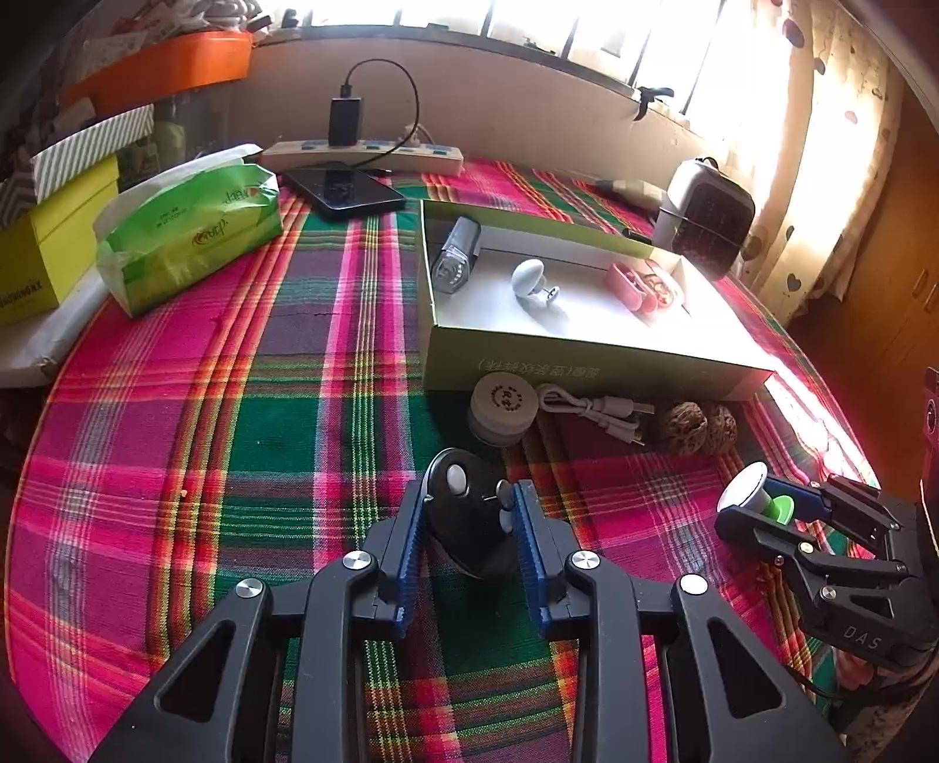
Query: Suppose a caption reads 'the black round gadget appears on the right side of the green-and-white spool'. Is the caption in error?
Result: Yes
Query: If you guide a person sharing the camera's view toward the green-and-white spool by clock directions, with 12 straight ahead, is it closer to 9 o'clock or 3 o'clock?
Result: 3 o'clock
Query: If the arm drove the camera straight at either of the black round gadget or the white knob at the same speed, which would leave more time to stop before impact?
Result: The white knob
